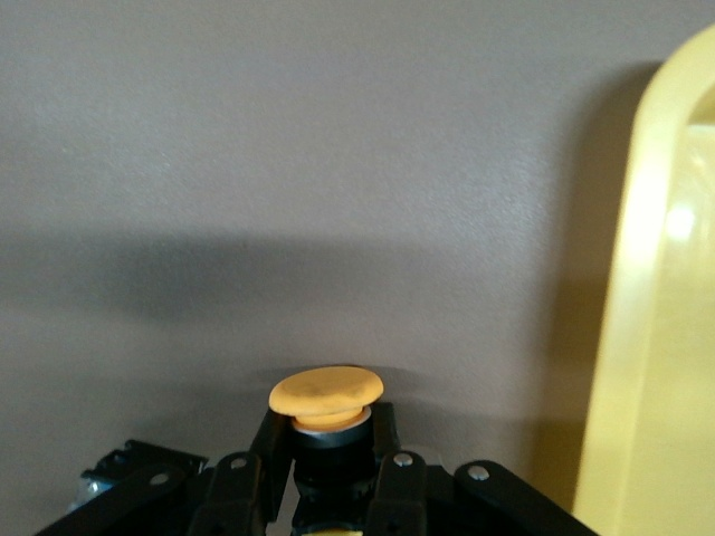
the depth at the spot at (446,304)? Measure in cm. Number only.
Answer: 16.0
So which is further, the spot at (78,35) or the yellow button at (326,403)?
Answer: spot at (78,35)
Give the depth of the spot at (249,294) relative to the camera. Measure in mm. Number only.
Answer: 165
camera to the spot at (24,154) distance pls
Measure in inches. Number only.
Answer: 6.6
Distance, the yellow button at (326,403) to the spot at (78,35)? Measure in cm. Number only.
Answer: 16.5
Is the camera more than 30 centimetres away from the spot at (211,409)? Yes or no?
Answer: no
